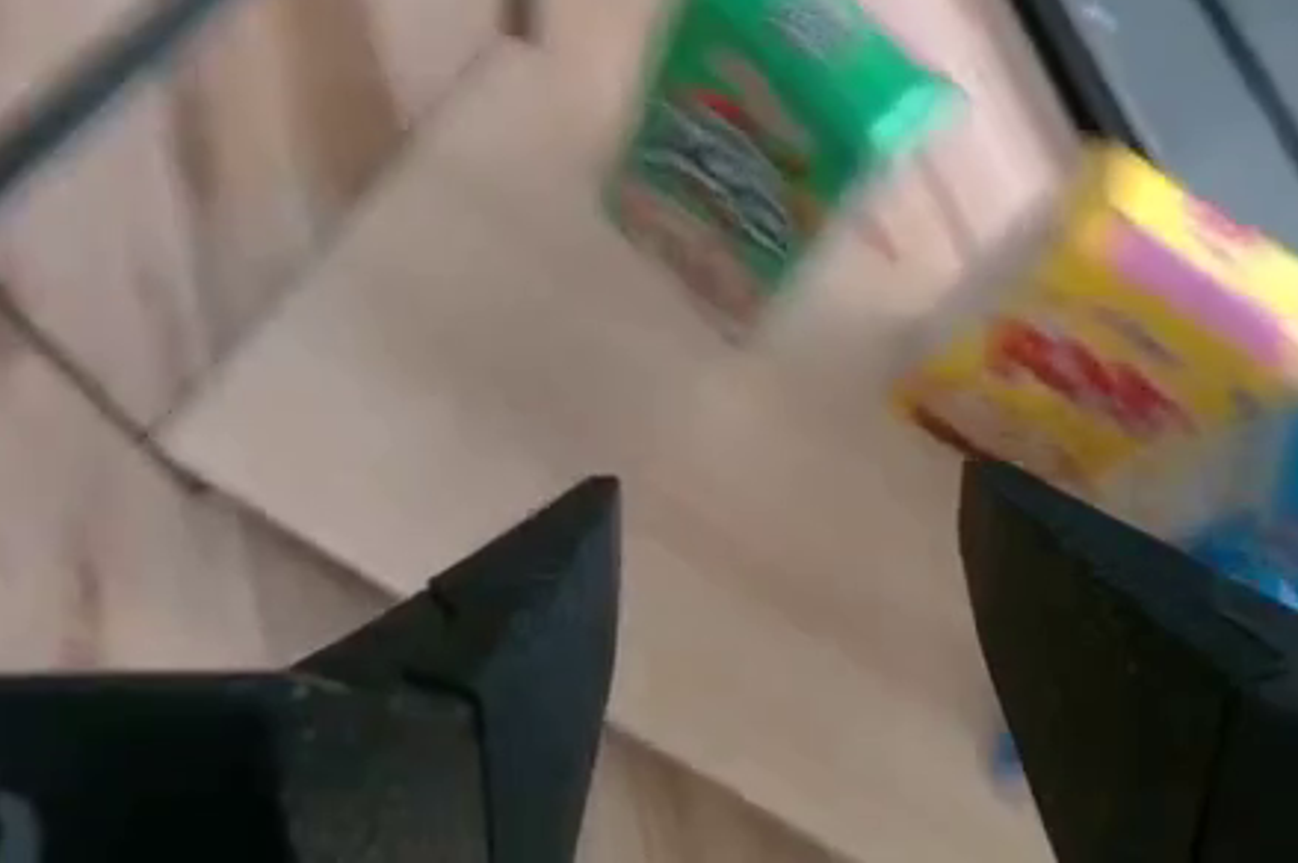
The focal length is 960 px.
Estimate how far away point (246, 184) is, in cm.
37.4
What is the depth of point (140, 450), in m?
0.33
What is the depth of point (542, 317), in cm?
33.3
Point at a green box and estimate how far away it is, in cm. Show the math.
Position in the image: (761, 119)
Opposite edges: (654, 36), (841, 207)
Size in the image = sqrt((841 - 654)^2 + (207 - 36)^2) = 253 px
True size: about 7.4 cm
Distance from the camera = focal length * true size / size in the image = 960 * 7.4 / 253 = 28.1 cm
